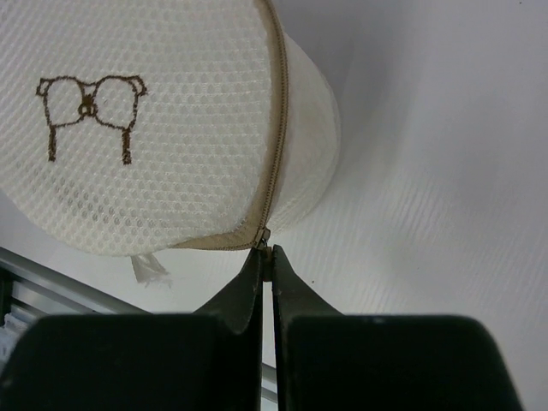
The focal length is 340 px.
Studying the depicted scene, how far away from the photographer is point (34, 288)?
14.45 inches

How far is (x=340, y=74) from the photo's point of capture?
24.2 centimetres

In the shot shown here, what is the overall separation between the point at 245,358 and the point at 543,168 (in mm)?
252

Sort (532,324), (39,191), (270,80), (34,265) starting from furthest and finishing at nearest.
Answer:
1. (34,265)
2. (532,324)
3. (39,191)
4. (270,80)

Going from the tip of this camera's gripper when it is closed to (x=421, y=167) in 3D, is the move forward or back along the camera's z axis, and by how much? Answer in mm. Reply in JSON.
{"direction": "forward", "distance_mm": 89}

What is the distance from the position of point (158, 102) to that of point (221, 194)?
0.042 m

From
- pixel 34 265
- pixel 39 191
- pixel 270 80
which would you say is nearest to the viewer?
pixel 270 80

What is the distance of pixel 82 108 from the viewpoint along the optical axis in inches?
5.19

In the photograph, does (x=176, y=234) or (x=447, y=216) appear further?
(x=447, y=216)

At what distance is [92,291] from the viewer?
0.345 meters

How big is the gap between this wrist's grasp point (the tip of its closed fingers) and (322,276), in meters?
0.136

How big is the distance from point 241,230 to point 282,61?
2.50 inches

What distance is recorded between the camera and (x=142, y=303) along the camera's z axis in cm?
33.0

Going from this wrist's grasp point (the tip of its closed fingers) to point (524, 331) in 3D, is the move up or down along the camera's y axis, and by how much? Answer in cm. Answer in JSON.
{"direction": "down", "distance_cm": 6.9}

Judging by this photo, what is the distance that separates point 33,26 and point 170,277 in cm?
22.8

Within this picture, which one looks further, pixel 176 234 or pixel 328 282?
pixel 328 282

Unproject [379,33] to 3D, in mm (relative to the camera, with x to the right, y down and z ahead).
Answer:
(74, -120, 231)

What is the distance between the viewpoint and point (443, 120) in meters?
0.229

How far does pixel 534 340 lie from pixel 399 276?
0.100m

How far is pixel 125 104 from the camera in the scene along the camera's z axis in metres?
0.128

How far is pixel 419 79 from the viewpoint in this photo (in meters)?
0.228

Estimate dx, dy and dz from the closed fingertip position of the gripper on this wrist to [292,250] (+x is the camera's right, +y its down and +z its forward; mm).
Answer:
(18, 15, 127)

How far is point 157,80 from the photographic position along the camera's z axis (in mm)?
124

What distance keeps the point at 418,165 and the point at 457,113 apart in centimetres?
4.2

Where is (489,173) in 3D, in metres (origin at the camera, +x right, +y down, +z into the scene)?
(0.148, -0.022, 0.226)

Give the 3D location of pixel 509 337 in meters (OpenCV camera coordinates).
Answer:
(0.172, 0.095, 0.240)
